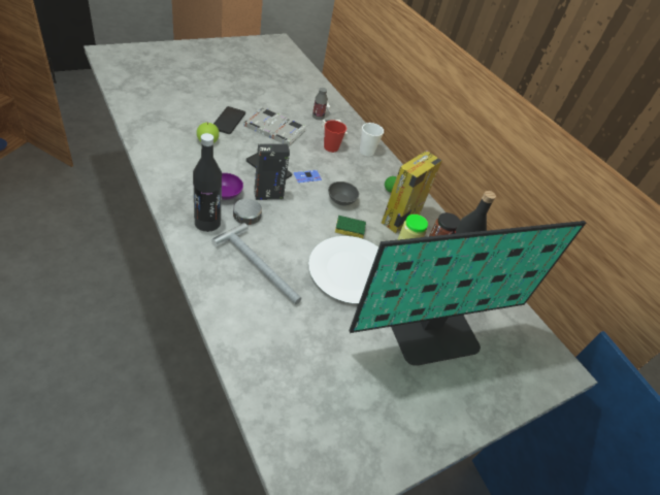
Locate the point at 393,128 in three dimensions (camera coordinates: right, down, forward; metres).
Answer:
(0.284, -0.532, 2.251)

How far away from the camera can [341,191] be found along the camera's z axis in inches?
65.54

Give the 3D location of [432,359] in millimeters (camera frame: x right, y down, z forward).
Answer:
(260, 283, 1276)

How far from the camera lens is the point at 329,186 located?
1628mm

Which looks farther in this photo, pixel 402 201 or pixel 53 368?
pixel 53 368

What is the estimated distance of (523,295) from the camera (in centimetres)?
132.6

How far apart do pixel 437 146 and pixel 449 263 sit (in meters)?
1.033

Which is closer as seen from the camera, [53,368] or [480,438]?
[480,438]

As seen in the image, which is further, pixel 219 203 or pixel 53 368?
pixel 53 368

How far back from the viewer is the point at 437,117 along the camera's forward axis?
1981 mm

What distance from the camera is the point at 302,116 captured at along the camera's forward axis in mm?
1946

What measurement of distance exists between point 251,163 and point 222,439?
1040 mm

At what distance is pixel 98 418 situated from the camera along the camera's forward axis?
1877 mm

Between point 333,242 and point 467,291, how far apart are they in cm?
43.8

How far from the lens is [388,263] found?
3.403 ft

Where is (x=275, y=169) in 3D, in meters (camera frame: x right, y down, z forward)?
(-0.162, -0.233, 1.505)

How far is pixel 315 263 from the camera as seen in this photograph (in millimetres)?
1424

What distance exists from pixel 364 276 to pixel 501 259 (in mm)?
409

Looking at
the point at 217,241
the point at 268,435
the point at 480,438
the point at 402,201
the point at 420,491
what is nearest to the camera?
the point at 268,435

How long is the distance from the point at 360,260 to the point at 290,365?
40.7cm

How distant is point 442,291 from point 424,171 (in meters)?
0.412

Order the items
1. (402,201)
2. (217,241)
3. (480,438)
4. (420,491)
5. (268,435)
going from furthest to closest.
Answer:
(420,491), (402,201), (217,241), (480,438), (268,435)

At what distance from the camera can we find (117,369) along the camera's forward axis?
2.017m
